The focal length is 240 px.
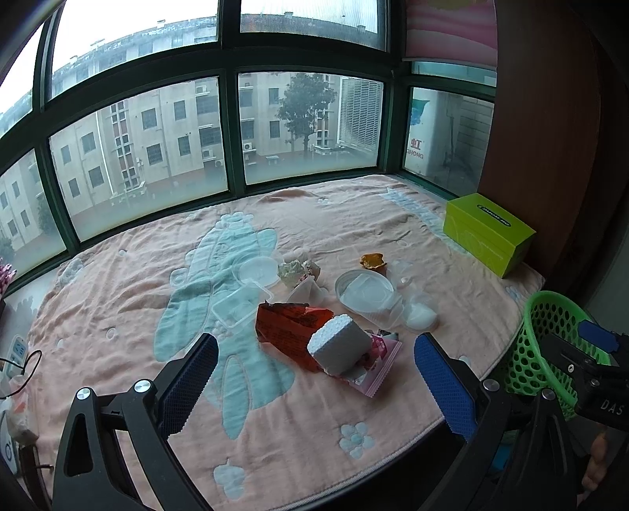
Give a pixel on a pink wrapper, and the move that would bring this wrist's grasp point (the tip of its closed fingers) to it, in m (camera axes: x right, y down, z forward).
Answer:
(379, 364), offset (0.077, 0.078, 0.130)

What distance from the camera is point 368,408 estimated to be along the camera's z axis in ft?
0.798

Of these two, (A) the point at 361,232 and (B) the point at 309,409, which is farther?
(A) the point at 361,232

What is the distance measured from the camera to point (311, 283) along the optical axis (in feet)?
1.109

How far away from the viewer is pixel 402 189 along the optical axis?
78.1cm

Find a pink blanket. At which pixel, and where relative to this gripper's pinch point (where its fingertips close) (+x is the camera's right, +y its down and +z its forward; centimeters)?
(118,299), offset (-38.9, 2.8, 23.3)

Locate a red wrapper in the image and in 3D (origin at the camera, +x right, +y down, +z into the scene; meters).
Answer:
(287, 328), at (-0.031, 0.071, 0.277)

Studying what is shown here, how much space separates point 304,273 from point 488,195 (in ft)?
1.789

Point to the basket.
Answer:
(550, 334)

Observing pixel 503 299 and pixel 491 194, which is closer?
pixel 503 299

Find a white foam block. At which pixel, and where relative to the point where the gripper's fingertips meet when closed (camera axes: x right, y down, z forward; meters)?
(339,343), offset (0.026, 0.043, 0.110)

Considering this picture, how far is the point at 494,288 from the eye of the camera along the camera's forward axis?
389mm

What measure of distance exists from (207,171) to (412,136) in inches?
38.22

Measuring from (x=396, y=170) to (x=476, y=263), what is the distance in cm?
63.6

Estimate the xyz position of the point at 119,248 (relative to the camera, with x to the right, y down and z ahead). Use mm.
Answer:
(-525, -53, 496)

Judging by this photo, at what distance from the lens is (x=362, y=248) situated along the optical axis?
1.629ft

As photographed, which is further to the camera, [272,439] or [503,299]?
[503,299]

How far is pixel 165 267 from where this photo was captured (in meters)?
0.444

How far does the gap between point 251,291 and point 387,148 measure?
0.815m

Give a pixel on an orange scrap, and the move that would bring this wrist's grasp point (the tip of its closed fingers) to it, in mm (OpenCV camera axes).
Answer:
(372, 260), offset (109, -48, 311)

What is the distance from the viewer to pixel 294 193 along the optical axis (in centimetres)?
71.2

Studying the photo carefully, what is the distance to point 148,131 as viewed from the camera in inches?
19.19

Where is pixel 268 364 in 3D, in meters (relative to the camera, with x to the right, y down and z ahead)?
(-0.058, 0.125, 0.292)
